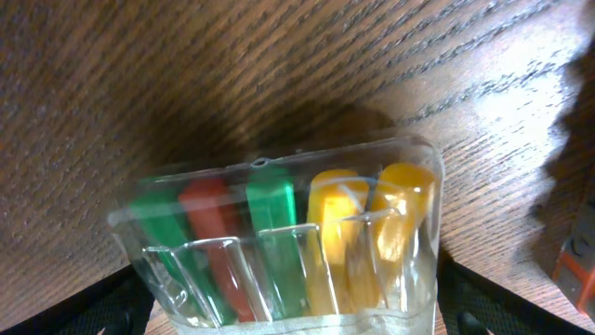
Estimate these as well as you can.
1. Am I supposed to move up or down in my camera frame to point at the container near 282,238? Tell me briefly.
In the picture, up.
